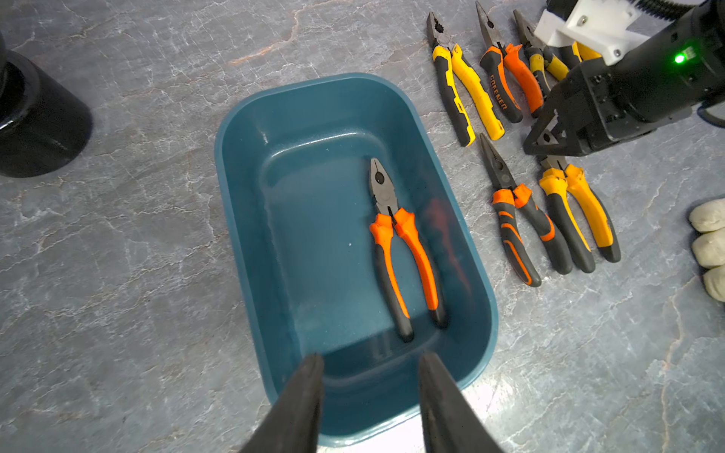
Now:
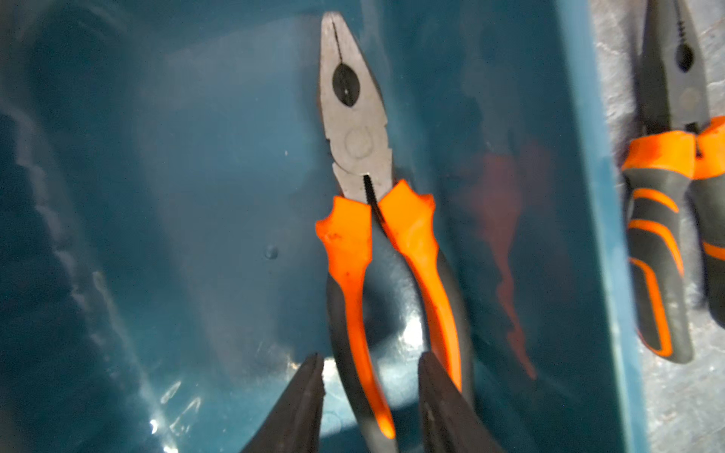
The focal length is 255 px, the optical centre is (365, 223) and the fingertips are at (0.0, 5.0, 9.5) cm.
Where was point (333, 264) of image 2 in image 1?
[378, 237]
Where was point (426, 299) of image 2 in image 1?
[415, 252]
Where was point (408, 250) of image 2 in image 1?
[405, 231]
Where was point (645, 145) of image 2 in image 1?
[495, 194]
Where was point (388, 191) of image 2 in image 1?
[397, 211]
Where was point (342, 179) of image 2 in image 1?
[379, 207]
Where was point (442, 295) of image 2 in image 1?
[421, 249]
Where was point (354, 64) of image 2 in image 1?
[381, 171]
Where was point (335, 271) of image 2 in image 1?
[379, 240]
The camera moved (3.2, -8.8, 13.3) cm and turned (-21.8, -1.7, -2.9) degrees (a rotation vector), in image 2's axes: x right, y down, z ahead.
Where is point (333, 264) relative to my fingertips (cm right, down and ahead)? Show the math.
In image 1: (378, 237)
Lens distortion: small
Without the rotation = (378, 237) rotated by (21.8, 1.7, 2.9) degrees = (388, 138)
Disparity in y = 138 - 264 = -126 px
Pixels from centre = 138 - 223 = -85 px
Depth = (focal length · move down - pixels from centre · move ahead) / disparity = (255 · (-8.8) - (-85) · 13.3) / (-126) = (-2244 - (-1130.5)) / (-126) = -1113.5 / (-126) = 8.8 cm
Right of the camera = (x - centre x) · depth / focal length = (333 - 365) · 8.8 / 255 = -1.1 cm
Down from the camera = (y - centre y) · depth / focal length = (264 - 223) · 8.8 / 255 = 1.4 cm
From the fingertips = (right, down, depth) - fingertips = (-1.1, 1.4, 8.8) - (0.0, 5.0, 9.5) = (-1.1, -3.6, -0.7) cm
Is that point where the fingertips would close? no
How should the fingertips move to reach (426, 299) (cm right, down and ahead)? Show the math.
In image 1: (415, 252)
Lens distortion: small
Without the rotation = (415, 252) rotated by (21.8, 1.7, 2.9) degrees = (425, 156)
Disparity in y = 156 - 299 = -143 px
Pixels from centre = 156 - 223 = -67 px
Depth = (focal length · move down - pixels from centre · move ahead) / disparity = (255 · (-8.8) - (-67) · 13.3) / (-143) = (-2244 - (-891.1)) / (-143) = -1352.9 / (-143) = 9.5 cm
Right of the camera = (x - centre x) · depth / focal length = (426 - 365) · 9.5 / 255 = 2.3 cm
Down from the camera = (y - centre y) · depth / focal length = (299 - 223) · 9.5 / 255 = 2.8 cm
From the fingertips = (right, down, depth) - fingertips = (2.3, 2.8, 9.5) - (0.0, 5.0, 9.5) = (2.3, -2.2, 0.0) cm
Is that point where the fingertips would close? no
